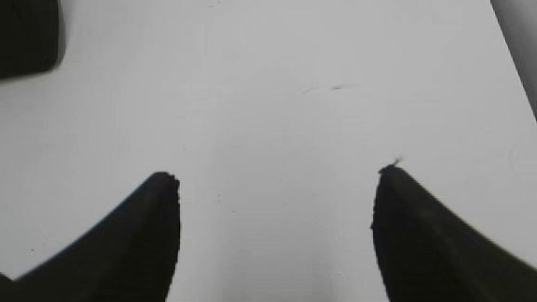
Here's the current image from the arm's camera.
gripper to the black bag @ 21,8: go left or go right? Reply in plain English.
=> Going by the photo, left.
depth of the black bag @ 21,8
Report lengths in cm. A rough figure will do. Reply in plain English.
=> Somewhere near 33 centimetres.
